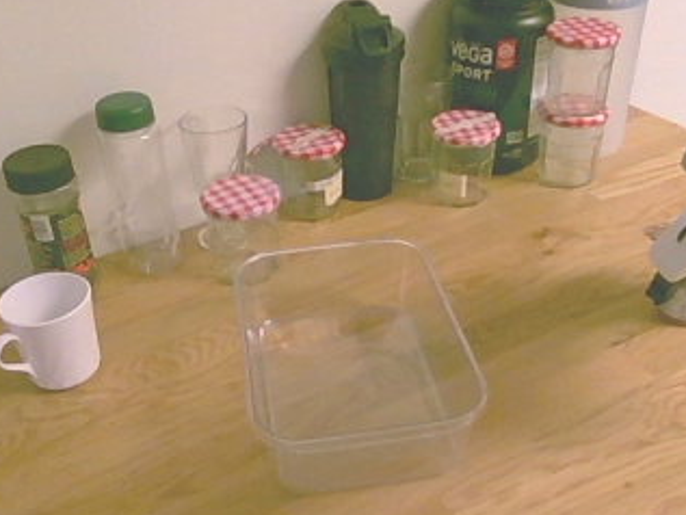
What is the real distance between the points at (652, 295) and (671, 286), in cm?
4.2
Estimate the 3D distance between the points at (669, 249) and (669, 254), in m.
0.004
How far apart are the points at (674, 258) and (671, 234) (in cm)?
2.0
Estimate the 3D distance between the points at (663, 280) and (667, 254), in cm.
9.5
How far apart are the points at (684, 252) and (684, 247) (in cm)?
0.4
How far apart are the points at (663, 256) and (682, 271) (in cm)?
2.0
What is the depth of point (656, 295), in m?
0.821
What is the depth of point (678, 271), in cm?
70.6
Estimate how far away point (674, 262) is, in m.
0.706
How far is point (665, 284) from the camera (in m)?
0.796
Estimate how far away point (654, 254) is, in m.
0.722
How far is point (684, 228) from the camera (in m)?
0.675
